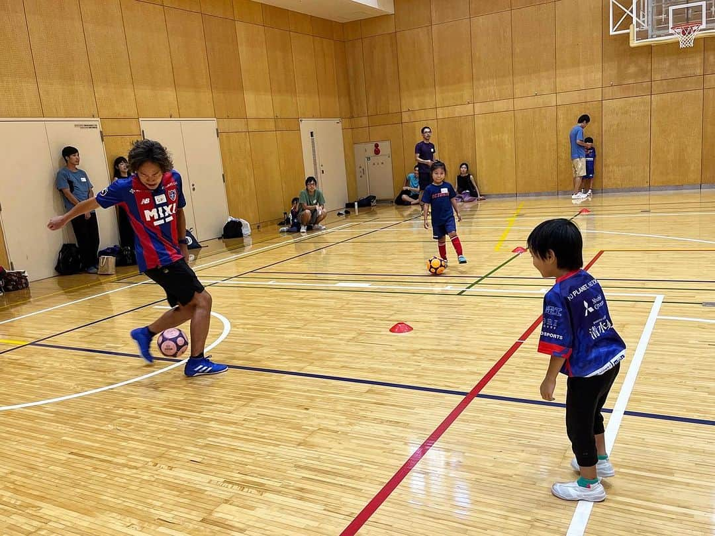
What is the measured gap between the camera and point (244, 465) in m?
3.22

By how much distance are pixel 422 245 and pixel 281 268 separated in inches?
101

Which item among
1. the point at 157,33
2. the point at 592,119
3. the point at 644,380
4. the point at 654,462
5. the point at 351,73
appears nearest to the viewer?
the point at 654,462

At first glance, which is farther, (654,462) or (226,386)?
(226,386)

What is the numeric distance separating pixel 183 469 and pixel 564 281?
229 cm

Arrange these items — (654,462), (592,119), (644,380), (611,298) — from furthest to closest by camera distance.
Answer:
(592,119)
(611,298)
(644,380)
(654,462)

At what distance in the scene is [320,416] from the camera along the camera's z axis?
376 cm

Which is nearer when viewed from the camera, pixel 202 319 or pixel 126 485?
pixel 126 485

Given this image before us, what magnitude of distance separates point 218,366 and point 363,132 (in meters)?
14.9

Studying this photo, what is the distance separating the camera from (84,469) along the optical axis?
3354 millimetres

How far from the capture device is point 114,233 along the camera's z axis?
11539 mm

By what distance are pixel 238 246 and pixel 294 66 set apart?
6711mm

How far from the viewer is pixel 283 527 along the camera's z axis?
8.61 ft

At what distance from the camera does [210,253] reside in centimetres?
1155

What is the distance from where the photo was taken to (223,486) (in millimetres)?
3018

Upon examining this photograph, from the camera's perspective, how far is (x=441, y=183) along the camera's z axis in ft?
25.1

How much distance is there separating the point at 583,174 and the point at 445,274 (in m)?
8.62

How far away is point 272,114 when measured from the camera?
15.6 m

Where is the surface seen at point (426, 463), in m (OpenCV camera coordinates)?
(0.37, 1.04, 3.04)

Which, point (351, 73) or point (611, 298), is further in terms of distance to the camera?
point (351, 73)

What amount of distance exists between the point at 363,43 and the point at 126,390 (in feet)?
52.1

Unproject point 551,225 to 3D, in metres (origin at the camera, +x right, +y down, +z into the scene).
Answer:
(0.82, -0.18, 2.44)

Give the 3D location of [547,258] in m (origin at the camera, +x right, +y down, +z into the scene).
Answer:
(0.81, -0.04, 2.44)
